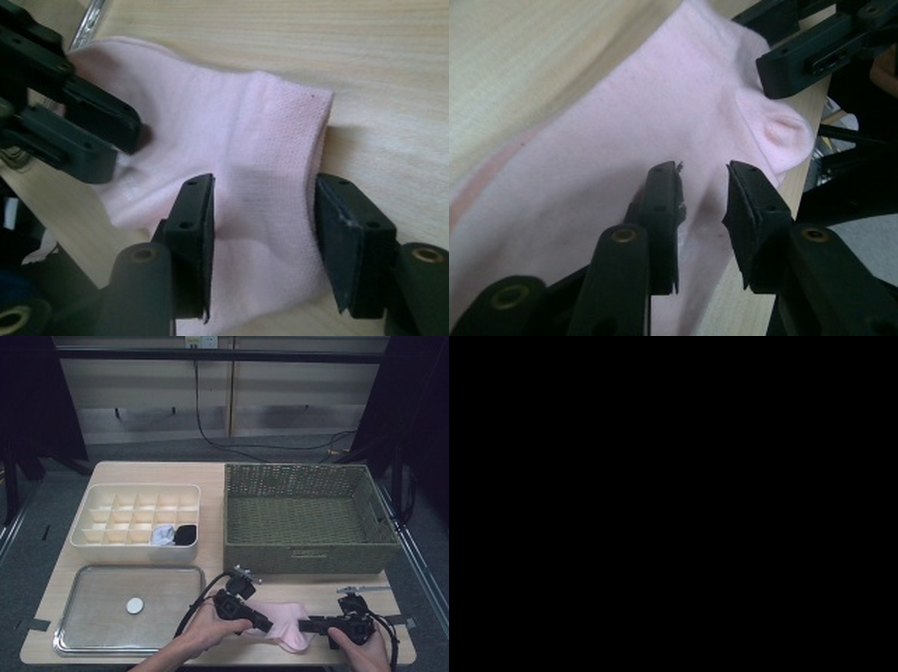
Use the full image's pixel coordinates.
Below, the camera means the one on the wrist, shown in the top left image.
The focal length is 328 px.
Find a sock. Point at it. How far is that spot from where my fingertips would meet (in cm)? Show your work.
Where the fingertips would meet: at (261, 198), depth ≈ 11.2 cm
Sock: at (249, 151), depth ≈ 9.6 cm
Ahead = object depth − fingertip depth = 9.6 − 11.2 = -1.6 cm
Right of the fingertips ≈ -0.5 cm
Down from the fingertips ≈ -1.5 cm
Total distance = √(ahead² + right² + down²) = √((-1.6)² + (-0.5)² + (-1.5)²) = 2.2 cm
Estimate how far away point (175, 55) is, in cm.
17.3
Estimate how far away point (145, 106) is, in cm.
17.4
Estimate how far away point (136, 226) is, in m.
0.16
